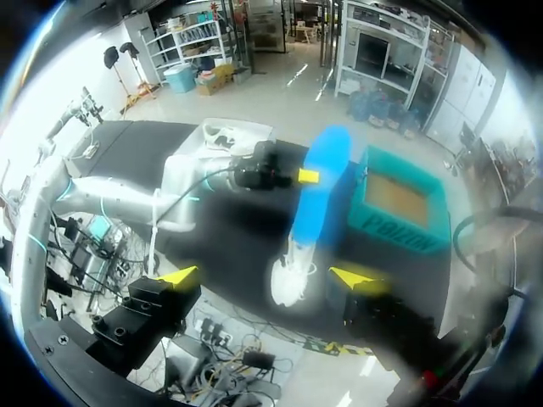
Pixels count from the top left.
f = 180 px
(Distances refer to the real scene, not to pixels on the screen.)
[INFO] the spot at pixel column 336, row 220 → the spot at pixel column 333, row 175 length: 0.328 m
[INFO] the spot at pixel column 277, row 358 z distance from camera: 0.861 m
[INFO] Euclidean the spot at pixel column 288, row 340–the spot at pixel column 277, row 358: 0.155 m
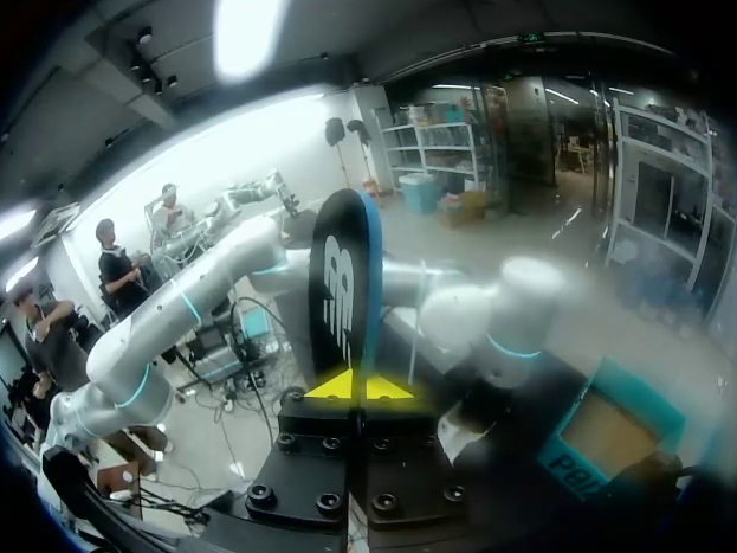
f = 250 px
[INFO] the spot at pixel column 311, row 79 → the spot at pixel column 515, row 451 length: 5.339 m
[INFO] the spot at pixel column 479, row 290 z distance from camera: 0.331 m
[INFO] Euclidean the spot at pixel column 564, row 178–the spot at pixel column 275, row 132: 6.305 m
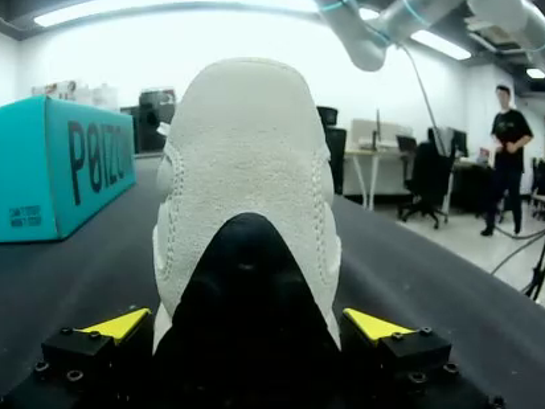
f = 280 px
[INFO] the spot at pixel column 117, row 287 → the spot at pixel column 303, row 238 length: 0.142 m
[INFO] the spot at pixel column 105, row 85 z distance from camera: 2.402 m
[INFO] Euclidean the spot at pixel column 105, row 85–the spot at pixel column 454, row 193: 4.823 m
